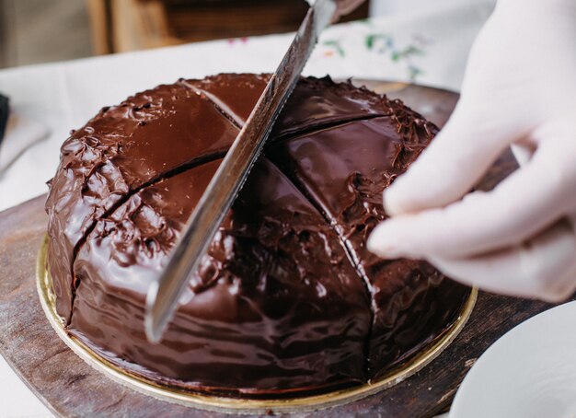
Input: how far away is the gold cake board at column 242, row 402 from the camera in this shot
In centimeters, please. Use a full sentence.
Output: The depth of the gold cake board at column 242, row 402 is 56.6 cm.
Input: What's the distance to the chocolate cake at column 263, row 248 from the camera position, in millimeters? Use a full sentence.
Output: Seen from the camera, the chocolate cake at column 263, row 248 lies at a depth of 557 mm.
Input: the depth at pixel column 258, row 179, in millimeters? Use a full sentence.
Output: Relative to the camera, pixel column 258, row 179 sits at a depth of 592 mm.
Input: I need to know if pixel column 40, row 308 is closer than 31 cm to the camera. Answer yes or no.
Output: No.
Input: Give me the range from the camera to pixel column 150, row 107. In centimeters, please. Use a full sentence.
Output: Measured from the camera, pixel column 150, row 107 is 66.5 cm away.
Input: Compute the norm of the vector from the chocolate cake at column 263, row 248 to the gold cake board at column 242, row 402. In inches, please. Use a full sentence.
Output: The chocolate cake at column 263, row 248 and the gold cake board at column 242, row 402 sit about 3.4 in from each other.
